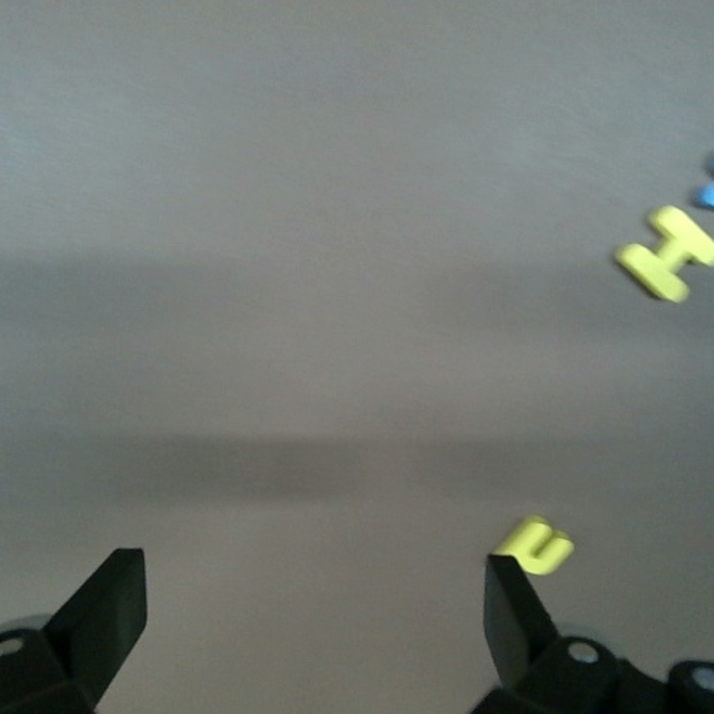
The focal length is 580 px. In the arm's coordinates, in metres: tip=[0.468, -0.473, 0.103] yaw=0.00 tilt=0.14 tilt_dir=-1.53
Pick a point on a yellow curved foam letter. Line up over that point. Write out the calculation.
Yellow curved foam letter: at (537, 546)
Where the gripper would land: (329, 442)
Gap right in the picture ≈ 0.101 m
Gap up in the picture ≈ -0.056 m
Picture right, in the arm's axes = (cos(yaw), sin(yaw)) = (cos(0.00), sin(0.00)) = (1.000, 0.000)
Picture up, in the arm's axes = (-sin(yaw), cos(yaw)) = (0.000, 1.000)
Move = gap right × picture right + gap up × picture up = 0.101 × (1.000, 0.000) + (-0.056) × (0.000, 1.000) = (0.101, -0.056) m
New position = tip + move = (0.468, -0.473) + (0.101, -0.056) = (0.569, -0.529) m
Length of the move = √(0.101² + (-0.056)²) = 0.115 m
Lined up before moving (within 0.02 m)? 0.115 ≥ 0.02, so no
